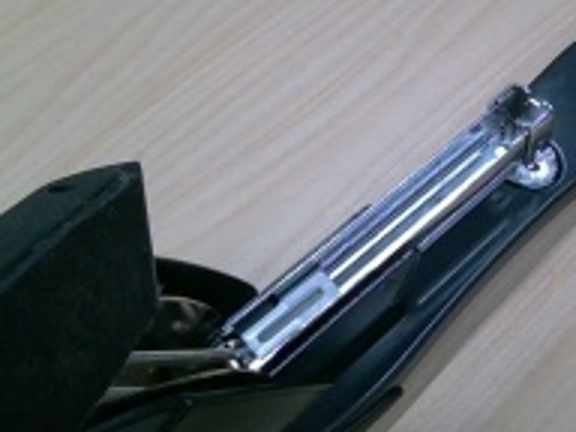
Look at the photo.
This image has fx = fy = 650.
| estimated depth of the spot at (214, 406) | 14.1 centimeters |
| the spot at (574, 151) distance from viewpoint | 21.7 centimeters |
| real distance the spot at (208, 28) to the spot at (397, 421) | 19.6 centimeters |
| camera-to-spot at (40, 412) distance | 7.6 centimeters |
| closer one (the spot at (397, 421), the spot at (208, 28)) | The spot at (397, 421) |
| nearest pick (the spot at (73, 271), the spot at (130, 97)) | The spot at (73, 271) |
